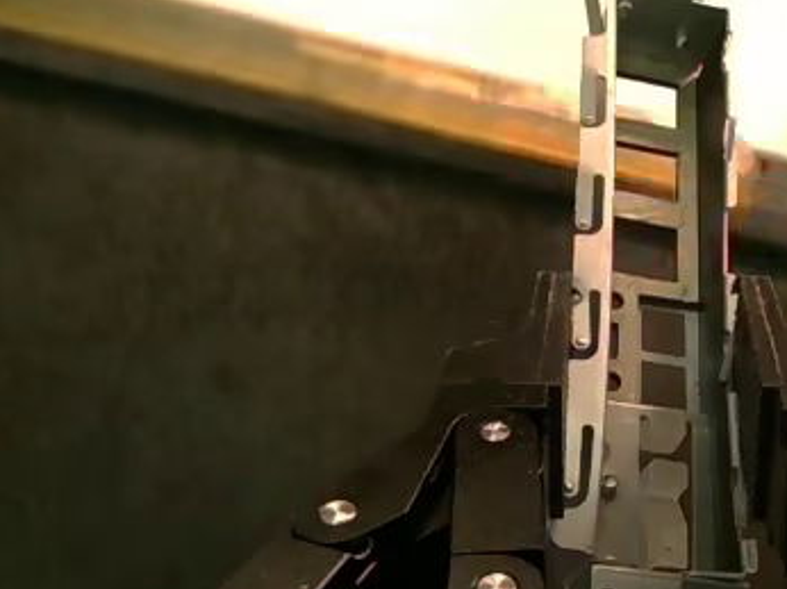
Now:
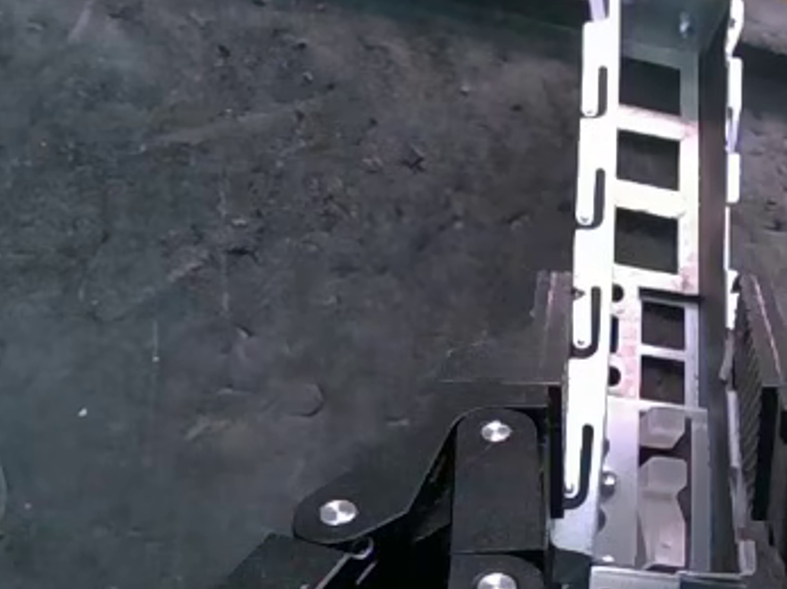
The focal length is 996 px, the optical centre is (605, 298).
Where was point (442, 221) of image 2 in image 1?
[511, 303]
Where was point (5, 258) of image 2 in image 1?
[329, 314]
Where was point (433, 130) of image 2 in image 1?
[508, 260]
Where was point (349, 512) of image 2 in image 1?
on the gripper
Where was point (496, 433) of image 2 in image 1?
on the gripper
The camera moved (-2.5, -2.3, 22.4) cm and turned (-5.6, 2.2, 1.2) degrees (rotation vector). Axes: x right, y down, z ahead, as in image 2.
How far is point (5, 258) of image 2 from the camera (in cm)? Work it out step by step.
Same point in image 1: (329, 314)
Lens distortion: small
With the camera's turn undone = (329, 314) rotated by (5.6, -2.2, -1.2) degrees = (286, 222)
Disparity in x = 286 - 5 = 281 px
Pixels from centre = 286 - 605 = -319 px
Depth = (focal length * move right - pixels from centre * move ahead) / disparity = (996 * (-2.5) - (-319) * 22.4) / 281 = (-2490 - (-7145.6)) / 281 = 4655.6 / 281 = 16.6 cm
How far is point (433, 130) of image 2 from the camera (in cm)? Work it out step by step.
Same point in image 1: (508, 260)
Lens distortion: small
With the camera's turn undone = (508, 260) rotated by (5.6, -2.2, -1.2) degrees = (466, 164)
Disparity in y = 164 - 130 = 34 px
Pixels from centre = 164 - 298 = -134 px
Depth = (focal length * move down - pixels from centre * move ahead) / disparity = (996 * (-2.3) - (-134) * 22.4) / 34 = (-2290.8 - (-3001.6)) / 34 = 710.8 / 34 = 20.9 cm
